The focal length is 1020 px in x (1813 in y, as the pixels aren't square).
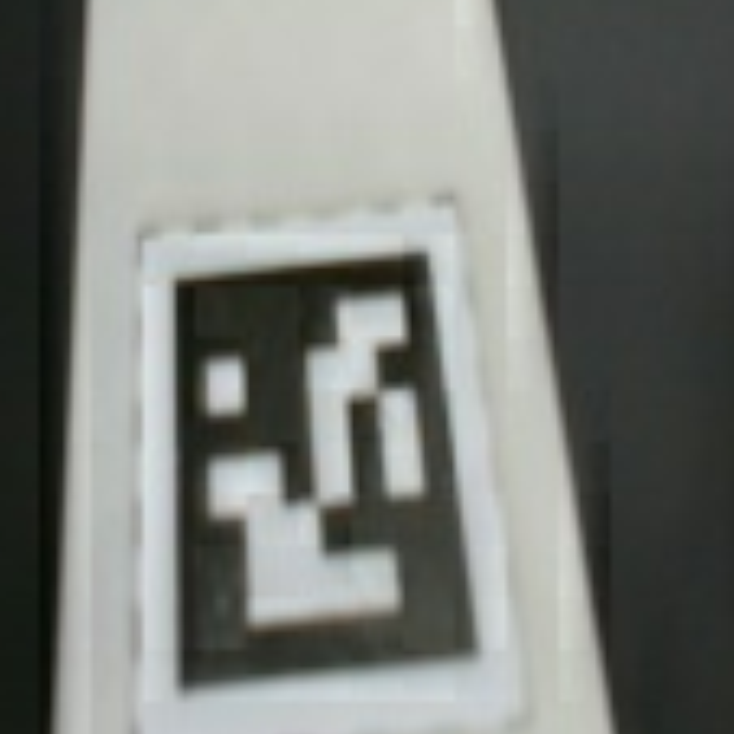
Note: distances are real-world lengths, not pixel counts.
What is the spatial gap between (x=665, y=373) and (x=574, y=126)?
1.21 inches

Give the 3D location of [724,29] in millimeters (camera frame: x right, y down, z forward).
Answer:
(68, -36, 204)

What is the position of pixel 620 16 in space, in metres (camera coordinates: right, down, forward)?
(0.048, -0.038, 0.204)

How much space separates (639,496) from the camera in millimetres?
185

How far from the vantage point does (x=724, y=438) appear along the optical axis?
18.8 cm

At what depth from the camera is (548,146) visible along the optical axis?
19.7cm

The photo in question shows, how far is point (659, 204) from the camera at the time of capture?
196 mm

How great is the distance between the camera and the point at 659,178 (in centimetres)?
19.7

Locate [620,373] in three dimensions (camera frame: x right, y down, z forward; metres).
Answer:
(0.045, 0.001, 0.189)

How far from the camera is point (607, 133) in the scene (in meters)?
0.20

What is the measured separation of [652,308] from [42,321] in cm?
11.2

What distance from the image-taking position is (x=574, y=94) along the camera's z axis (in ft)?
0.66

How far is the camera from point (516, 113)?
0.651 ft

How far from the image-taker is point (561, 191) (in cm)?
19.6

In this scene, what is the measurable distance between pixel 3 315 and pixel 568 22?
112 mm
